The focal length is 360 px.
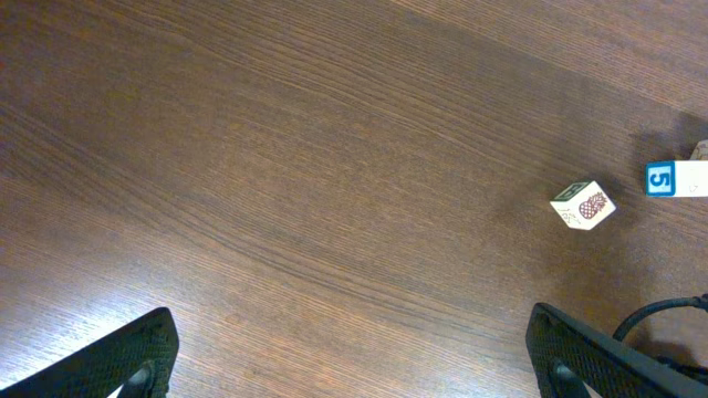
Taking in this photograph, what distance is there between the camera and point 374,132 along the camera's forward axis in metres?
0.330

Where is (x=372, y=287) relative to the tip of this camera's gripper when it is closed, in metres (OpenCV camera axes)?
(0.017, 0.047, 0.232)

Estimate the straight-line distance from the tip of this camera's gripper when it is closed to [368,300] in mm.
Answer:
240

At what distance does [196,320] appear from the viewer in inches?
12.91

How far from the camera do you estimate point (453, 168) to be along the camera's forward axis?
32.9cm

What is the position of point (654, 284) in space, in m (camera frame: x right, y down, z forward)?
(0.275, 0.078, 0.326)

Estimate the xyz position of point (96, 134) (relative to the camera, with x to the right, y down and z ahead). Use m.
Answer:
(-0.240, -0.061, 0.331)

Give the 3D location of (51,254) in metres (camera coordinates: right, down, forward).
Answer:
(-0.282, 0.051, 0.329)

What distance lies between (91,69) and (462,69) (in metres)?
0.346

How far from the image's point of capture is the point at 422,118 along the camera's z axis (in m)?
0.330

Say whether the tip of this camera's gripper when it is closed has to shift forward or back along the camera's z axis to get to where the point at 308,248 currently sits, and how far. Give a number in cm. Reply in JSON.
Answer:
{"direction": "forward", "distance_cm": 23.3}

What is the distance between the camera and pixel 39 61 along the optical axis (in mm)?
332

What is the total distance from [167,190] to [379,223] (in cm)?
19.8

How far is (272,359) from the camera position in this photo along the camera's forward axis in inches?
12.88

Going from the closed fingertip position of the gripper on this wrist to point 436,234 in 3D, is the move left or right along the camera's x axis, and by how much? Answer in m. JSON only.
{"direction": "right", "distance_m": 0.075}

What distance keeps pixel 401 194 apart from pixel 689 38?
30.6 centimetres

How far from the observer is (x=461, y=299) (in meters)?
0.327

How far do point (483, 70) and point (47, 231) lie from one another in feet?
1.416

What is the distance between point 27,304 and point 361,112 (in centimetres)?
35.6

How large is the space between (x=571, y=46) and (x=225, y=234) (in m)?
0.365

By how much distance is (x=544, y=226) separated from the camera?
32.8 centimetres

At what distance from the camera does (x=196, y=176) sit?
12.98 inches
